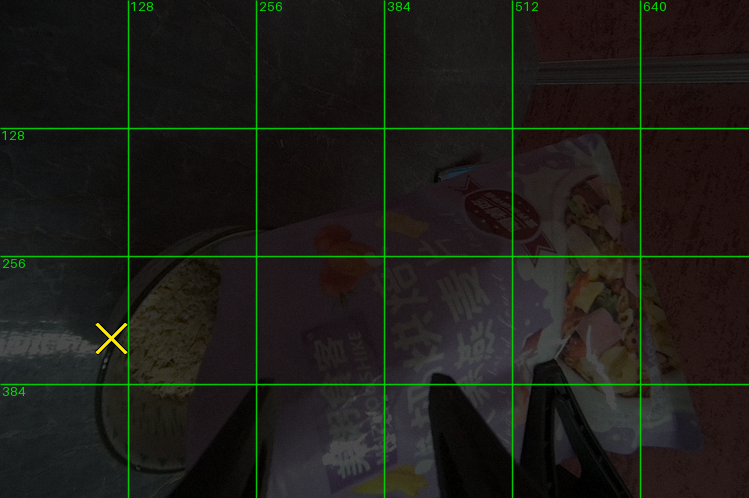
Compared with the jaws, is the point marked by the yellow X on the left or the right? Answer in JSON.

{"answer": "left"}

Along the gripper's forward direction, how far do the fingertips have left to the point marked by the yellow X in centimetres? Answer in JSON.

{"answer_cm": 2.4}

